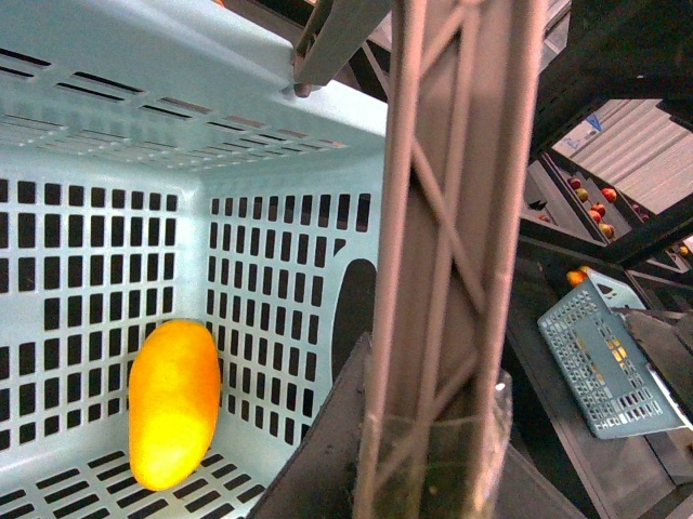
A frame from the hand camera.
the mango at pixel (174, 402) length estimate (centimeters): 11.4
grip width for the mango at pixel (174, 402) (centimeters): 5.9
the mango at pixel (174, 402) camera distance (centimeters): 28.9
